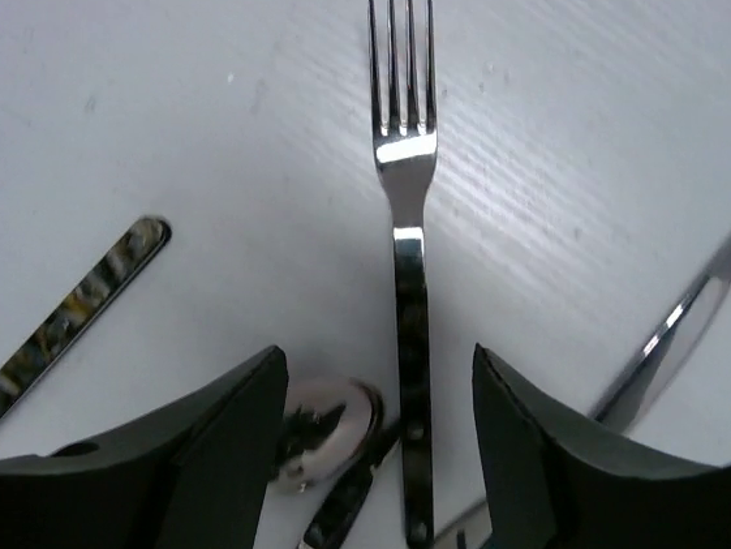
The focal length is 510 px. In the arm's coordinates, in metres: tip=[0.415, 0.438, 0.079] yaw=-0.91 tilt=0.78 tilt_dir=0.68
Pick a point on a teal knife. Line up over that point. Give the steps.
Teal knife: at (675, 326)
Where the gripper would land: (386, 327)
Error right in the picture ≈ 0.117 m
Error up in the picture ≈ 0.002 m
Picture right, in the arm's axes = (cos(yaw), sin(yaw)) = (cos(-0.91), sin(-0.91)) = (0.614, -0.790)
Picture up, in the arm's axes = (-sin(yaw), cos(yaw)) = (0.790, 0.614)
Move = error right × picture right + error up × picture up = 0.117 × (0.614, -0.790) + 0.002 × (0.790, 0.614) = (0.073, -0.091) m
New position = tip + move = (0.415, 0.438) + (0.073, -0.091) = (0.488, 0.347) m
Length of the move = √(0.073² + (-0.091)²) = 0.117 m
Lined up already (within 0.02 m)? 0.117 ≥ 0.02, so no
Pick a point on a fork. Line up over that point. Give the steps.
Fork: at (407, 281)
Where the gripper would land: (386, 327)
Error right in the picture ≈ 0.008 m
Error up in the picture ≈ 0.019 m
Picture right, in the arm's axes = (cos(yaw), sin(yaw)) = (cos(-0.91), sin(-0.91)) = (0.614, -0.790)
Picture up, in the arm's axes = (-sin(yaw), cos(yaw)) = (0.790, 0.614)
Move = error right × picture right + error up × picture up = 0.008 × (0.614, -0.790) + 0.019 × (0.790, 0.614) = (0.020, 0.005) m
New position = tip + move = (0.415, 0.438) + (0.020, 0.005) = (0.435, 0.443) m
Length of the move = √(0.020² + 0.005²) = 0.021 m
Lined up already (within 0.02 m)? 0.021 ≥ 0.02, so no
